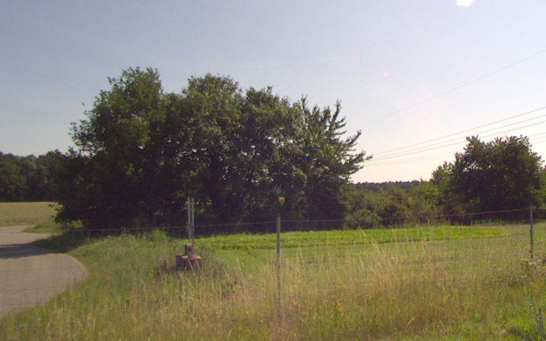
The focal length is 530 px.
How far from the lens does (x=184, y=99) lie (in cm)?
2897

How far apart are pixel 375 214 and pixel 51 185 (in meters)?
20.2

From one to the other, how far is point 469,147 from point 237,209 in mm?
24148

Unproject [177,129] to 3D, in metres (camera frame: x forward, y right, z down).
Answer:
(28.36, -4.99, -2.07)

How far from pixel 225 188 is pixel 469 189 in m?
23.6

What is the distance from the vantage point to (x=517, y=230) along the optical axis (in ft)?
105

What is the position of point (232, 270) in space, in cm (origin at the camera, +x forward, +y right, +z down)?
(1712, -129, 312)

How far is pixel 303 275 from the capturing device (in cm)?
1624

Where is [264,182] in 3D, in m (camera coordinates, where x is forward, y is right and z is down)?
(29.75, -0.43, 0.65)

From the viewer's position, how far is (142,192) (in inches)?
1109

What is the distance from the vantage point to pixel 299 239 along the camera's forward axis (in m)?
25.0

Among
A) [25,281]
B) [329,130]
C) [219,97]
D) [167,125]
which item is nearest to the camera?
[25,281]

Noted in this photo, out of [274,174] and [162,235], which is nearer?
[162,235]

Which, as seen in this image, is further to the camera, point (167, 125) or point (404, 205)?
point (404, 205)

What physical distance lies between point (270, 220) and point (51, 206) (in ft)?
38.4

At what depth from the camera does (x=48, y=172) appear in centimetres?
2683

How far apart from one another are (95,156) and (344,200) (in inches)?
647

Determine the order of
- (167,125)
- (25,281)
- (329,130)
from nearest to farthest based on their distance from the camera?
1. (25,281)
2. (167,125)
3. (329,130)

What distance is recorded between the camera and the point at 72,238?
26458 millimetres

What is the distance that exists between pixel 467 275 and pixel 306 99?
74.6 feet

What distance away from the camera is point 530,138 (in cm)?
4328

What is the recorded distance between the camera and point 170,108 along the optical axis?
2909 centimetres
